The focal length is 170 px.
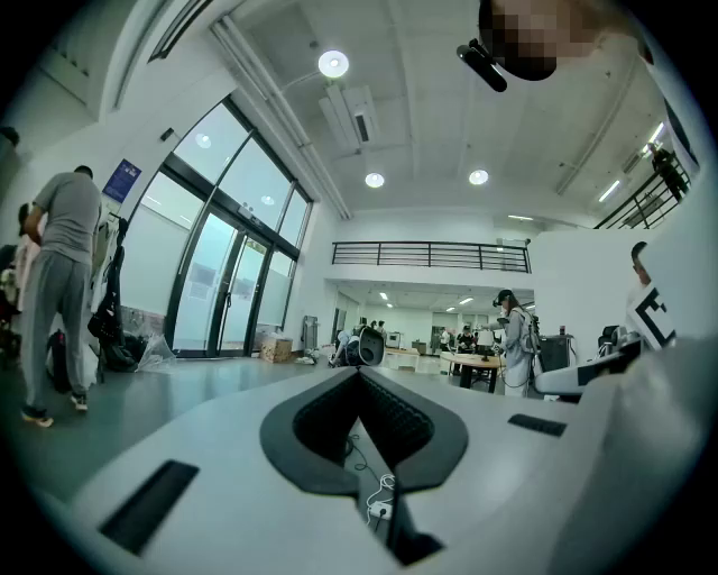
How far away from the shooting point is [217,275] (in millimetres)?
2495

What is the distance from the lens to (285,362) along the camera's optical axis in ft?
11.424

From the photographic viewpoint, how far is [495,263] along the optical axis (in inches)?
167.44

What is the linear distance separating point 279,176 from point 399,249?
13.266ft

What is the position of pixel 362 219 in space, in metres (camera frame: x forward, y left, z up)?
(6.107, -0.223, 2.486)

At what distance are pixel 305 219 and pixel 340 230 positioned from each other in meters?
1.649

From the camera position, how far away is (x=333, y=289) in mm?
6308

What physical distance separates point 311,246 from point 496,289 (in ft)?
18.051

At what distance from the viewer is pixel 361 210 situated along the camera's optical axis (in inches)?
244.86

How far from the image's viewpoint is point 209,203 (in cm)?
213.4

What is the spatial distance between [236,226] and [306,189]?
8.889ft

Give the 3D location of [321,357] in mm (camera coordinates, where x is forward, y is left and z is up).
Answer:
(4555, 1004, -2029)

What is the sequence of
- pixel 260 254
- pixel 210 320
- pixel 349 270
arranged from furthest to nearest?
pixel 349 270
pixel 260 254
pixel 210 320

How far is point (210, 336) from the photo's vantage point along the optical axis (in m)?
2.376

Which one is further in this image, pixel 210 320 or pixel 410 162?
pixel 410 162

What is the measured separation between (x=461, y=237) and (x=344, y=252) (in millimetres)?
3929

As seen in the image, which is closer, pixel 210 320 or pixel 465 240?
pixel 210 320

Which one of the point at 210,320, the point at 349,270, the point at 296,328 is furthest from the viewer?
the point at 349,270

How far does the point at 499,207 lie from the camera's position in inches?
185.70

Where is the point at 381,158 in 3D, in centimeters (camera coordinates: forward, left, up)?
(473.1, -81.0, 411.4)

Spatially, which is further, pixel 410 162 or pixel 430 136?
pixel 410 162

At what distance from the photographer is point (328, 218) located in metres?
5.523

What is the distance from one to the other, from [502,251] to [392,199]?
13.562 ft
